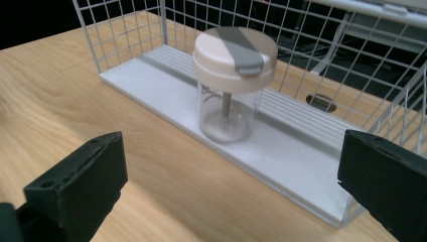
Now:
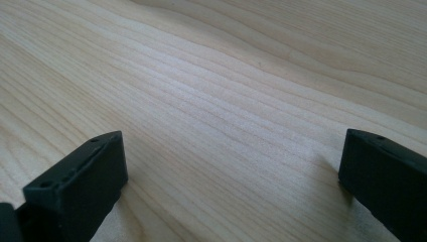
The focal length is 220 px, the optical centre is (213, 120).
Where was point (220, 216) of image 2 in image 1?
out of view
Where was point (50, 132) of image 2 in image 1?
out of view
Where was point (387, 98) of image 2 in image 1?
out of view
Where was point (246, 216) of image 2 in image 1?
out of view
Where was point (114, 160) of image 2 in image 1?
on the gripper
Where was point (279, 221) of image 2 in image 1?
out of view
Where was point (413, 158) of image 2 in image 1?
on the gripper
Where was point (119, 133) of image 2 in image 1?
on the gripper
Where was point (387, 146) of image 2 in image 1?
on the gripper
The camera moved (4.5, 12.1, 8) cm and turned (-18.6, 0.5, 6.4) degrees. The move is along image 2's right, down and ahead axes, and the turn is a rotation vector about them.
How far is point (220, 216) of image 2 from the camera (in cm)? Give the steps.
Same point in image 1: out of view, so can't triangulate
Depth ≈ 8.9 cm
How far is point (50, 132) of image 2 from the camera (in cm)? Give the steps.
Same point in image 1: out of view, so can't triangulate
Depth ≈ 10.5 cm
